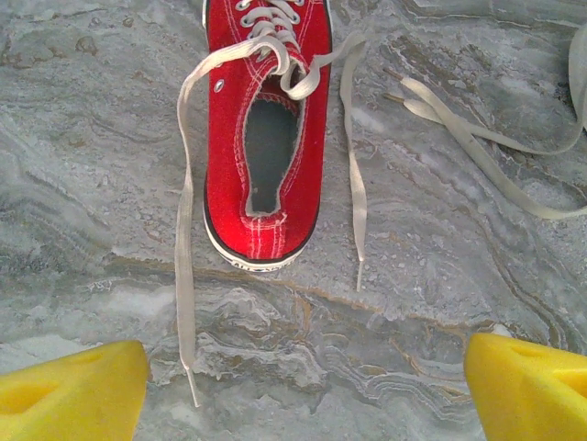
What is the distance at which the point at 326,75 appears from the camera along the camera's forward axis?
0.23m

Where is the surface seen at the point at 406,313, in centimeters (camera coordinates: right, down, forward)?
(6.9, 5.9, 22.9)

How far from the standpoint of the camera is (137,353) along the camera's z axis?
0.09m

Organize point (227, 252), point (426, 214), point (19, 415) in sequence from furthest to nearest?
point (426, 214), point (227, 252), point (19, 415)

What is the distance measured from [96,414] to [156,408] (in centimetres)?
13.1

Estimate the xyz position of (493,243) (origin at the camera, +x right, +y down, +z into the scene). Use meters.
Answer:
(0.141, 0.016, 0.258)

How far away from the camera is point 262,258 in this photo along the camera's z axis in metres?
0.19

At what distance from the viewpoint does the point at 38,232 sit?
7.90 inches

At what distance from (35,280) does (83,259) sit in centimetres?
2.5

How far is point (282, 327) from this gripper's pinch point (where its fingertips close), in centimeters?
12.2

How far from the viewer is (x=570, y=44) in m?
0.35

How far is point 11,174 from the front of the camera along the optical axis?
8.18 inches

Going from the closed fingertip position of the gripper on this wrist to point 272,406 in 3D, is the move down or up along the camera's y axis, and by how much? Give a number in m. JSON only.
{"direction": "down", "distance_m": 0.067}

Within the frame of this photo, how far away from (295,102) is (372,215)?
95mm

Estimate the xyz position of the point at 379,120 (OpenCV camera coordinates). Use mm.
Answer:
(62, -76, 272)

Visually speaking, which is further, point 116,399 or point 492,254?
point 492,254

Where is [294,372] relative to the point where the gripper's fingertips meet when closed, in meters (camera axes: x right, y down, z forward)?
(-0.003, 0.051, 0.112)

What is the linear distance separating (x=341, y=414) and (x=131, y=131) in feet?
0.70

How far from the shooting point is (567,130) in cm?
31.0

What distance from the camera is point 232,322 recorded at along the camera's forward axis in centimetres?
20.7

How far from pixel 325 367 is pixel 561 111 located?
30.3cm

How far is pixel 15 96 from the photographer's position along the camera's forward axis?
223 mm

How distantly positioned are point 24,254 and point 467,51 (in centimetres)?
36.4

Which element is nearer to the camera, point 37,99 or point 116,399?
point 116,399

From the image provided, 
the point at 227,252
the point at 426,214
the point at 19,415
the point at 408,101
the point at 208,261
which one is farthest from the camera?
the point at 408,101

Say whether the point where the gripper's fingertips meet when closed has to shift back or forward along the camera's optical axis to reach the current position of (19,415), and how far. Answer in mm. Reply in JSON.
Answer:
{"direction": "back", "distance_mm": 33}

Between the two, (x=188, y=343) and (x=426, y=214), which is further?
(x=426, y=214)
